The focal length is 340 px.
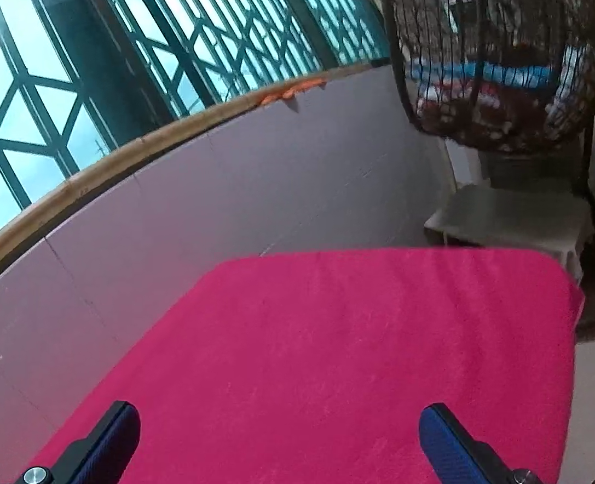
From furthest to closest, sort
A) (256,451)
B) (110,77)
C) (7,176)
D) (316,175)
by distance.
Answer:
(316,175)
(110,77)
(7,176)
(256,451)

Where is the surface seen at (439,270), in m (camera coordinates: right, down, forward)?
(0.162, 0.027, 0.359)

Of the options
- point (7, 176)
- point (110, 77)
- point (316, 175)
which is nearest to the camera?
point (7, 176)

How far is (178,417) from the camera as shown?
1.054 feet

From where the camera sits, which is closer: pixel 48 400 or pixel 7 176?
pixel 48 400

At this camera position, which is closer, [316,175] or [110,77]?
[110,77]

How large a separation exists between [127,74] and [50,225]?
42.6 cm

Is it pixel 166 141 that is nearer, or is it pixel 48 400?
pixel 48 400

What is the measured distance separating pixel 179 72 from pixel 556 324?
1.082 metres

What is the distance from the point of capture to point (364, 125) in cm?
120.6

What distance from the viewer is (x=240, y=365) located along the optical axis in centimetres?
36.3

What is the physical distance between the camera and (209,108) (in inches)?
30.35

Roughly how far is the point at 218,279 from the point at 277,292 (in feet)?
0.589

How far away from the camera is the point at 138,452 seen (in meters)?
0.292

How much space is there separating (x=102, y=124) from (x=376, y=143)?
37.80 inches

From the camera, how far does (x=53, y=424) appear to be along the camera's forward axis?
1.298 feet

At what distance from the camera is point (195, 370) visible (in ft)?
1.271

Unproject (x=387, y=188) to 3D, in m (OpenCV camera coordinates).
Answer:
(0.353, -0.219, 1.286)

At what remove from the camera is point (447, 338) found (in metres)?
0.273

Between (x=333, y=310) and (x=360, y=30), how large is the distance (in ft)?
5.861

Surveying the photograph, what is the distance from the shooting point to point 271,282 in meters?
0.502

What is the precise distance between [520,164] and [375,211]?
104.1 centimetres

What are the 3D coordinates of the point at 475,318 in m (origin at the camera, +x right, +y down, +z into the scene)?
(0.168, 0.064, 0.277)
